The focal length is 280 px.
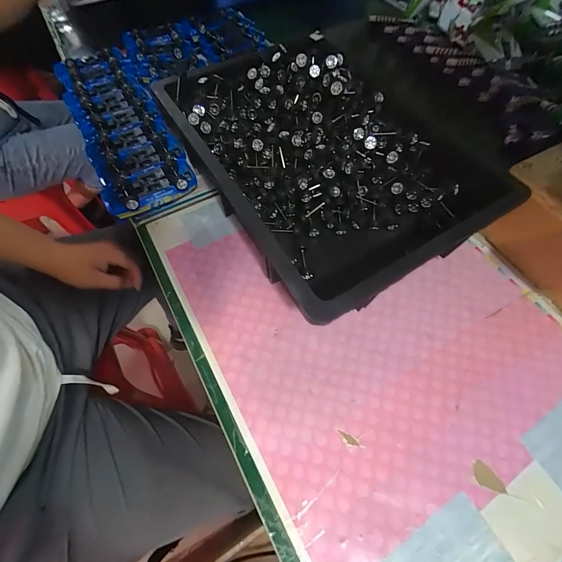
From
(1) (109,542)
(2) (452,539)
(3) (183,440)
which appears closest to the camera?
(2) (452,539)

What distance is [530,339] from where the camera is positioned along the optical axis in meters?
0.339

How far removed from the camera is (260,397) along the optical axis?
30.8 centimetres

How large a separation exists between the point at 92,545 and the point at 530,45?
1.107 metres

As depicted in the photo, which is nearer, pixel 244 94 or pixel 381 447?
pixel 381 447

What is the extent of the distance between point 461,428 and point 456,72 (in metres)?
0.673

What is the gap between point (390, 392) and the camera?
0.311 m

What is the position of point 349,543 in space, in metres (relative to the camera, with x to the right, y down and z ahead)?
(0.062, 0.238, 0.252)

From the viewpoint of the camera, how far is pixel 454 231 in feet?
0.979

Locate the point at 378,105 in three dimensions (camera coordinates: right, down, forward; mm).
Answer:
(139, -252, 398)

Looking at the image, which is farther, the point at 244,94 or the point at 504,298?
the point at 244,94

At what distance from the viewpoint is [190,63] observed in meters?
0.525

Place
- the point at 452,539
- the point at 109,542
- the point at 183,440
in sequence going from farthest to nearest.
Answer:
the point at 183,440 > the point at 109,542 > the point at 452,539

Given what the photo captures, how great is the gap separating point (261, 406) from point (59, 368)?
0.293 metres

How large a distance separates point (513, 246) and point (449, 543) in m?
0.344

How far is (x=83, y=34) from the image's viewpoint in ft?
2.113

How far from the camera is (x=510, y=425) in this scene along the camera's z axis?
0.965 feet

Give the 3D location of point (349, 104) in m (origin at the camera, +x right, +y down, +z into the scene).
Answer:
(0.104, -0.270, 0.425)

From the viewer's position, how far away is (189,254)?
0.394m

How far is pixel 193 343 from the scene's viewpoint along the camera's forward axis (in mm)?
336

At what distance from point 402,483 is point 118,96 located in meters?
0.693

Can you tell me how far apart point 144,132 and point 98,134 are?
7.6 cm

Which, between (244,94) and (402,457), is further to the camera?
(244,94)
